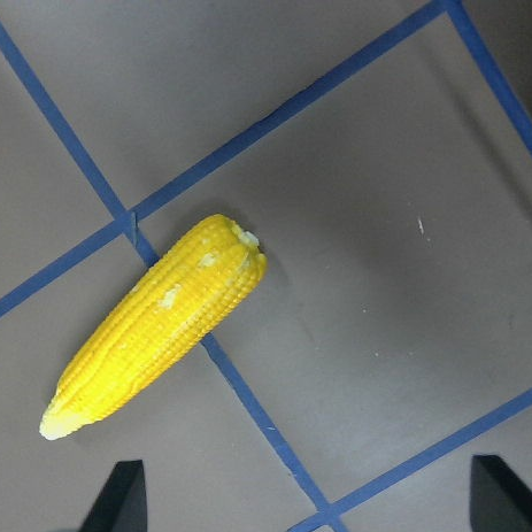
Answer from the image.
The corn is roughly 53 millimeters across.
From the viewpoint of this photo, the corn is 336 millimeters away.
The real-world length of the corn comes to approximately 201 millimeters.
